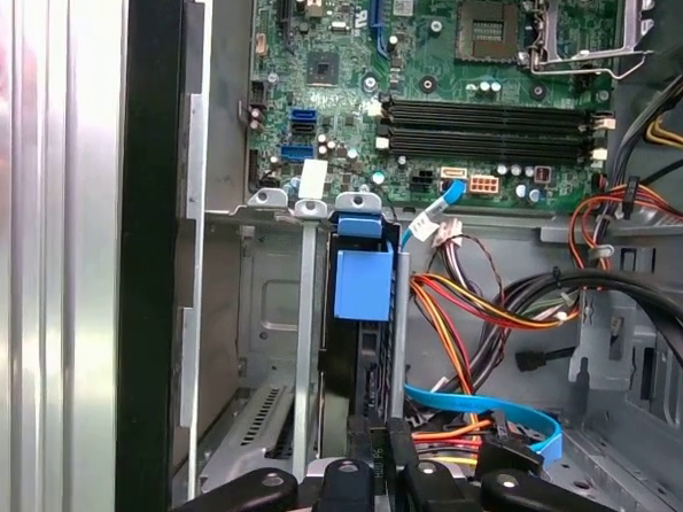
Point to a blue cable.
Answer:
(484, 405)

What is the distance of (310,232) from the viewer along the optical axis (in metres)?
0.176

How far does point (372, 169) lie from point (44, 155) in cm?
24.2

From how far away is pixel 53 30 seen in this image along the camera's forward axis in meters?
0.332

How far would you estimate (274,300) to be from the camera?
33.2 centimetres

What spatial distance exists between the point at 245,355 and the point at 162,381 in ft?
0.569

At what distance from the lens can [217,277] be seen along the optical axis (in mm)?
272

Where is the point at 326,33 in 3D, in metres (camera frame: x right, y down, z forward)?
(-0.010, -0.152, 0.311)

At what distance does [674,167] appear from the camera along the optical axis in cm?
31.3

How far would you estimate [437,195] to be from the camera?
31.3 cm

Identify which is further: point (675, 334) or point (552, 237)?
point (552, 237)

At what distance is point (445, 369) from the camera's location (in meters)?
0.327

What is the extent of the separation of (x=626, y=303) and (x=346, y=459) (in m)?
0.230

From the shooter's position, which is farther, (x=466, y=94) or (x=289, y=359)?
(x=289, y=359)

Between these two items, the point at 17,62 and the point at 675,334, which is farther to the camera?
the point at 17,62

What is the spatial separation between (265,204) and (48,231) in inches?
9.89

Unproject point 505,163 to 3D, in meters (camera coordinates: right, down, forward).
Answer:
(0.112, -0.063, 0.307)

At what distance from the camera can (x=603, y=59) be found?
0.966ft
